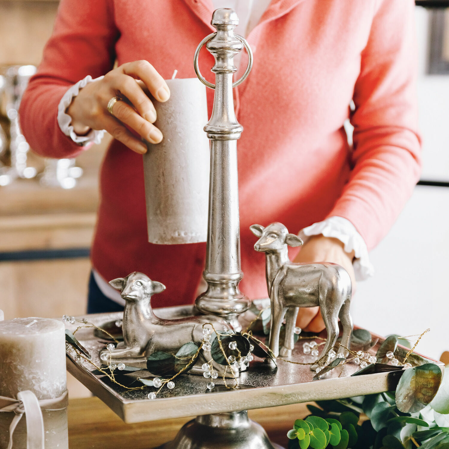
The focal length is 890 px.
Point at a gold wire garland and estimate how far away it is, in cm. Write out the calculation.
Location: (195, 355)
Edge pixels: (77, 355), (416, 344)
Size in pixels = sqrt((416 - 77)^2 + (355 - 344)^2) = 339 px
Actual size ≈ 35.7 cm
Depth = focal length * actual size / size in pixels = 890 * 35.7 / 339 = 93.7 cm
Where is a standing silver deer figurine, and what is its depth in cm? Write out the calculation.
Location: (302, 290)
Edge pixels: (260, 225), (341, 356)
Size in pixels = sqrt((341 - 260)^2 + (356 - 225)^2) = 154 px
Actual size ≈ 16.5 cm
Depth = focal length * actual size / size in pixels = 890 * 16.5 / 154 = 95.4 cm
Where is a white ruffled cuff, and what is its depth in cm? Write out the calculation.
Location: (346, 239)
Edge pixels: (319, 221), (373, 267)
Size in pixels = sqrt((373 - 319)^2 + (267 - 221)^2) = 71 px
Actual size ≈ 8.9 cm
Depth = focal length * actual size / size in pixels = 890 * 8.9 / 71 = 111.6 cm
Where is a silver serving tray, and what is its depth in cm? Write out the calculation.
Location: (236, 399)
Edge pixels: (68, 370), (443, 367)
Size in pixels = sqrt((443 - 68)^2 + (370 - 367)^2) = 375 px
Actual size ≈ 36.7 cm
Depth = focal length * actual size / size in pixels = 890 * 36.7 / 375 = 87.1 cm
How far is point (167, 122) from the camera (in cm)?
101.5
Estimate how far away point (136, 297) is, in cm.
93.6
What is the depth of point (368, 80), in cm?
128.6
